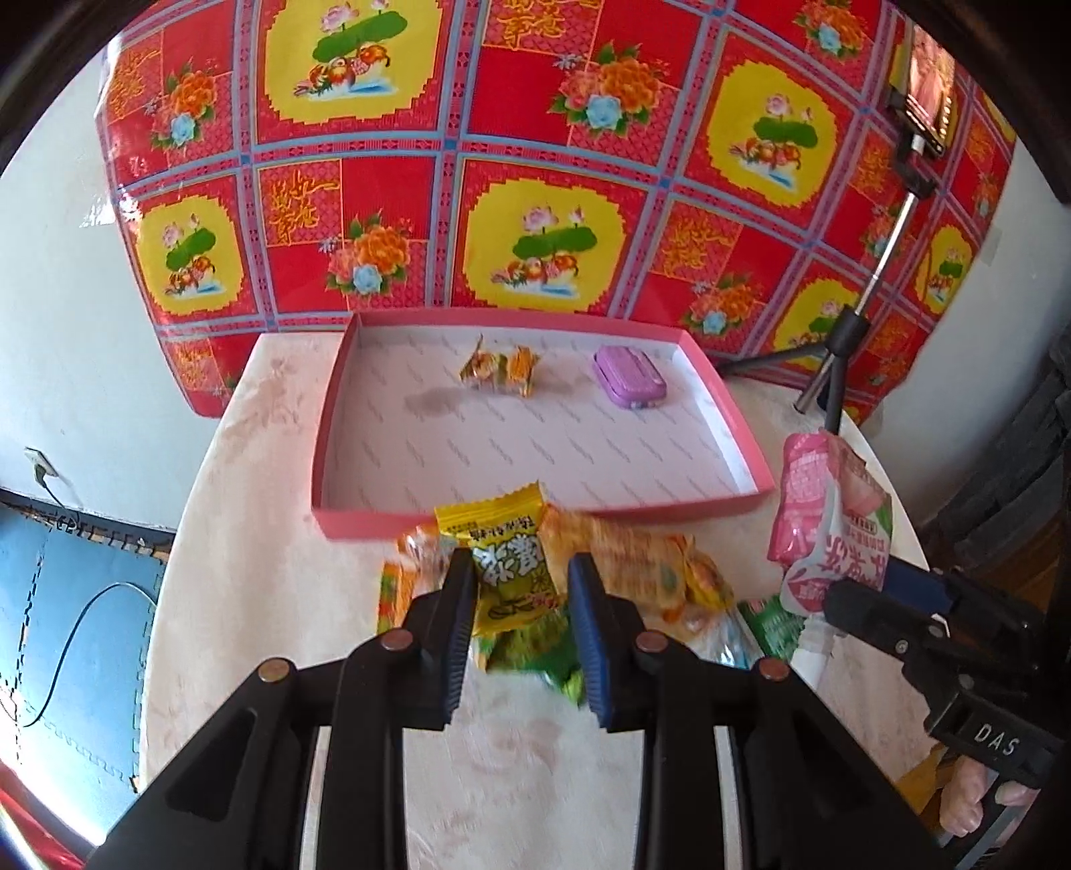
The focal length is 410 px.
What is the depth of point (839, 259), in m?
0.25
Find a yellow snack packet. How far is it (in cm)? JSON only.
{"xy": [500, 530], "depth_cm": 11.1}
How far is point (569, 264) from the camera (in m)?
0.28
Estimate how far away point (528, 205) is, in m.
0.24
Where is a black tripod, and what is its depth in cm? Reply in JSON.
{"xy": [849, 330], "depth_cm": 24.8}
